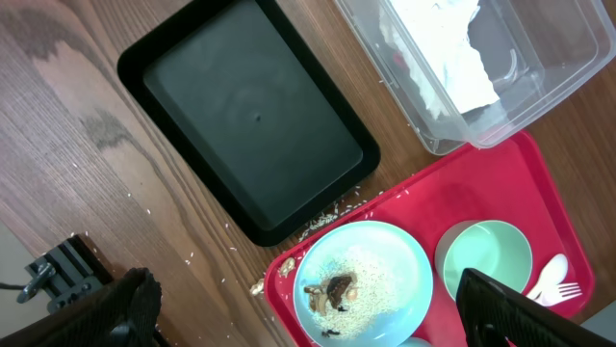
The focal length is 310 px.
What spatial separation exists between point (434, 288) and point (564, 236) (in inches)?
8.00

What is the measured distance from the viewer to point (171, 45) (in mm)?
380

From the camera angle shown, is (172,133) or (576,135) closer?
(172,133)

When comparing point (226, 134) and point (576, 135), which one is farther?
point (576, 135)

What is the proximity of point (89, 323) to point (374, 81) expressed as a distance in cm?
39.3

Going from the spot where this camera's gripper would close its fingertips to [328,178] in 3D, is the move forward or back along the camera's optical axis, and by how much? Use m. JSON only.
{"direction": "forward", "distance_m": 0.316}

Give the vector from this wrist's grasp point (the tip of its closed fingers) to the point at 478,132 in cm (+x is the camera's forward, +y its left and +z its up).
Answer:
(23.5, -18.2, 7.8)

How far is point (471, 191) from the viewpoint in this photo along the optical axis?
0.431m

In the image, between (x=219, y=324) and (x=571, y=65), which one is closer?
(x=571, y=65)

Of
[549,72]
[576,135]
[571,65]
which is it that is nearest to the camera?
[571,65]

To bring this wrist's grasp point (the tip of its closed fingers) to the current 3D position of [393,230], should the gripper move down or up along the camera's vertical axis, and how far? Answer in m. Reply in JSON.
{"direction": "down", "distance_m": 0.041}

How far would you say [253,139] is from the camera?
39.9 centimetres

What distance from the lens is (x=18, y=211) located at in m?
0.380

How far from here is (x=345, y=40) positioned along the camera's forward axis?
0.396 metres

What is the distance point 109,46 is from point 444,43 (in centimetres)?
40.6

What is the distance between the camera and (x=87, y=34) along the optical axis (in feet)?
1.210

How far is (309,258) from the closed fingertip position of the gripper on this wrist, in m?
0.325

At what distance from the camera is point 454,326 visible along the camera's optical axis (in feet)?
1.465

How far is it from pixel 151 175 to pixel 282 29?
24.6 cm

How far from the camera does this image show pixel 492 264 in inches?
17.26

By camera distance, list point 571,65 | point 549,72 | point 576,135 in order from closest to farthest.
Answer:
point 571,65
point 549,72
point 576,135

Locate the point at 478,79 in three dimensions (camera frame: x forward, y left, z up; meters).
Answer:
(0.400, -0.219, 0.122)

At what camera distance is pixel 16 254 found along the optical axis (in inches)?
15.14

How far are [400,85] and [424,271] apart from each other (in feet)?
0.816

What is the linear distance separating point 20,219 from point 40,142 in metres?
0.099

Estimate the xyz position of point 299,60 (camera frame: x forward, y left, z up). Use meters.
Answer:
(0.394, 0.011, 0.144)

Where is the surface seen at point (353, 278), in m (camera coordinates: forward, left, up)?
(0.420, -0.060, -0.140)
